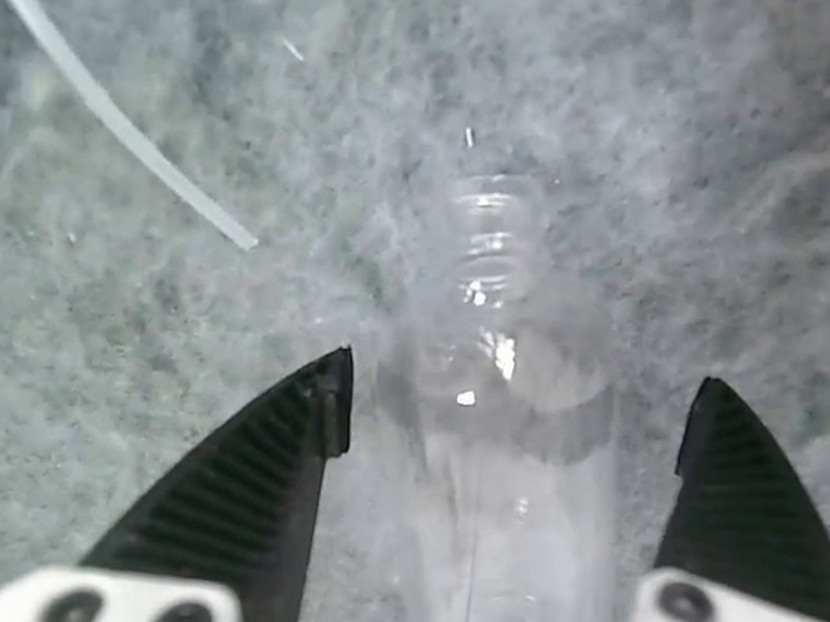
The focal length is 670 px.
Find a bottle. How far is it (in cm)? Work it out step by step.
Pixel: (498, 391)
Edges: (380, 398), (615, 398)
Size in pixels = 615 - 380 = 235 px
True size ~ 5.2 cm
Depth = focal length * true size / size in pixels = 670 * 5.2 / 235 = 14.8 cm
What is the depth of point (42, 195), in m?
0.126
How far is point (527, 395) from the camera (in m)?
0.148
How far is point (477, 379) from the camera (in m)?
0.145
